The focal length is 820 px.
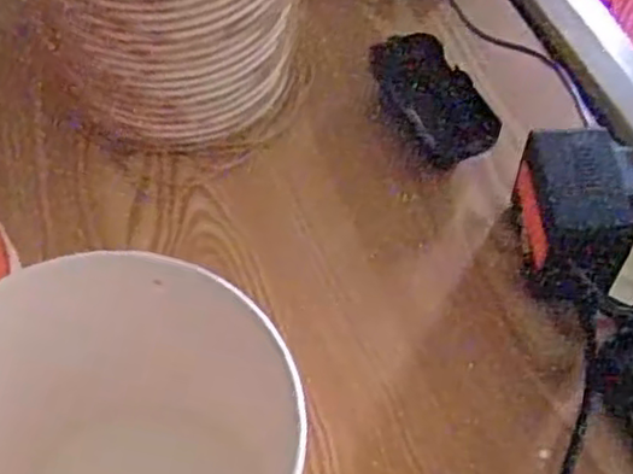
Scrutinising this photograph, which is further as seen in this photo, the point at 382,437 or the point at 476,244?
the point at 476,244

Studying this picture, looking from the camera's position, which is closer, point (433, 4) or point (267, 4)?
point (267, 4)

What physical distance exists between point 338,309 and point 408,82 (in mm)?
174

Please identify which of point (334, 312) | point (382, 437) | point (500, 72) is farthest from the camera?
point (500, 72)

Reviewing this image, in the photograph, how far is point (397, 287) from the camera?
50.7cm

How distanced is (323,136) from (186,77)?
0.338 feet

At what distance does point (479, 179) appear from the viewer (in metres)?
0.537

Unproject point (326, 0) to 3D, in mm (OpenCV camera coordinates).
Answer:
(7, -178, 624)

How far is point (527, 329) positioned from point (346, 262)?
117mm

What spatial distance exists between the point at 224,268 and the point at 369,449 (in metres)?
0.140

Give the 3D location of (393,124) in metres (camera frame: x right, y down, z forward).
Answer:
(0.053, -0.076, 0.563)

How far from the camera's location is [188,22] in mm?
490

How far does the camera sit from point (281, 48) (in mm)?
555

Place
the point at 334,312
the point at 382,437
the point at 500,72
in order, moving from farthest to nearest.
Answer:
the point at 500,72 > the point at 334,312 > the point at 382,437

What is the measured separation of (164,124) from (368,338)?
0.200m

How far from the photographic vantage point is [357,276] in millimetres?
512

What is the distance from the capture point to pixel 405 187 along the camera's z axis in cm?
54.3

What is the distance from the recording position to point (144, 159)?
1.805ft

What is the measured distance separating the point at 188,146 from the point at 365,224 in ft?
0.432

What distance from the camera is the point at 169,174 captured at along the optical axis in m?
0.543

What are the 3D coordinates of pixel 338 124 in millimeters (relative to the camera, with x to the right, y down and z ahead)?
(15, -77, 568)

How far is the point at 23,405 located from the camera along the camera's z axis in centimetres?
37.1

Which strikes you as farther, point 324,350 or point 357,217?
point 357,217
